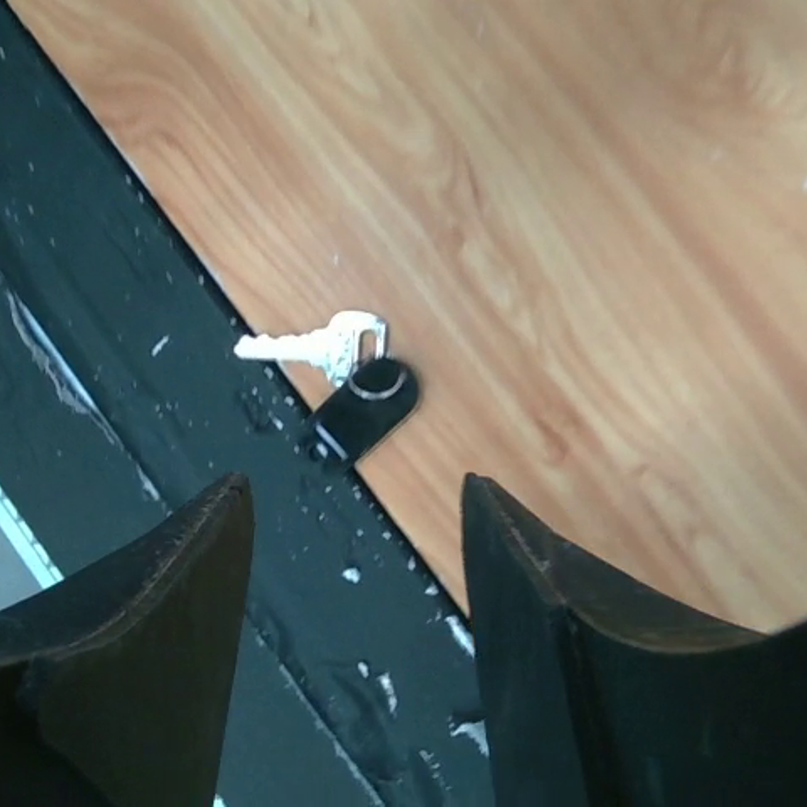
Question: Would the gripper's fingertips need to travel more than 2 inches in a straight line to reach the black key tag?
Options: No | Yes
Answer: Yes

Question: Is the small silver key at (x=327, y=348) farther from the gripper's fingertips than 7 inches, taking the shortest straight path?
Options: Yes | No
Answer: No

